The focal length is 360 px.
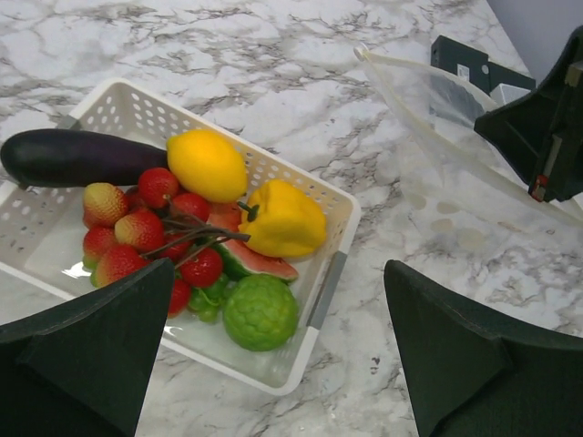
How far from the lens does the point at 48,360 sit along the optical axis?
7.3 centimetres

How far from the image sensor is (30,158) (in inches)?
10.80

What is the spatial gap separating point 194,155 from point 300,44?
325mm

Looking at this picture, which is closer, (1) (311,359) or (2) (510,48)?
(1) (311,359)

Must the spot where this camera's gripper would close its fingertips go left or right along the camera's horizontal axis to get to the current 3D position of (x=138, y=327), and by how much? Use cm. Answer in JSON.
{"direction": "left", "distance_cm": 4.4}

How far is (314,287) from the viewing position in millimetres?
373

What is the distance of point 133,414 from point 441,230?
467 mm

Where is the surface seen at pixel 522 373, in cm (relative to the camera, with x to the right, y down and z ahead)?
(3.9, 2.6, 6.1)

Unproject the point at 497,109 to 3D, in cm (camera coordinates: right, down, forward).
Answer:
(15.1, -8.4, 26.3)

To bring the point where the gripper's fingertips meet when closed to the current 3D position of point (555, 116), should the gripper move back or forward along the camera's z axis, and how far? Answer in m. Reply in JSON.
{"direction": "forward", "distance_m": 0.053}

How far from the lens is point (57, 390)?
7.6cm

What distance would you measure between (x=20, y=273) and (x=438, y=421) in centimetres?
31.7

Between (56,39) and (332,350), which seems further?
(56,39)

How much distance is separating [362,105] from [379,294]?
288mm

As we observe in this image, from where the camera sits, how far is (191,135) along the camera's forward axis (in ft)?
1.14

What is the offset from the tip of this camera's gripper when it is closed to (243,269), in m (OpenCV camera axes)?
(-0.046, 0.029, 0.219)

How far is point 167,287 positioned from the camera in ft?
0.46

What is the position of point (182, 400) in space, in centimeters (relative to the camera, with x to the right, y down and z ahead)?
(-10.9, 17.3, 34.6)

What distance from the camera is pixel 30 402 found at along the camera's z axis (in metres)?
0.07

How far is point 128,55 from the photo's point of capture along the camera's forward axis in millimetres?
469

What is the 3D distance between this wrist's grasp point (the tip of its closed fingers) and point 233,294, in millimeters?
203

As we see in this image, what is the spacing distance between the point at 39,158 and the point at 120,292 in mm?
239

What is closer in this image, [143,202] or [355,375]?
[143,202]

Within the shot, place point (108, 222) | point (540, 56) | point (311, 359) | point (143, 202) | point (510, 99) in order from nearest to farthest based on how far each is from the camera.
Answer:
point (108, 222) → point (143, 202) → point (311, 359) → point (510, 99) → point (540, 56)

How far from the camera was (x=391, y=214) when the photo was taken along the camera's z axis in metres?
0.49

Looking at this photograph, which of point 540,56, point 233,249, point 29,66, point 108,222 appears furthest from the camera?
point 540,56

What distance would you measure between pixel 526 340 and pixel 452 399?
30 millimetres
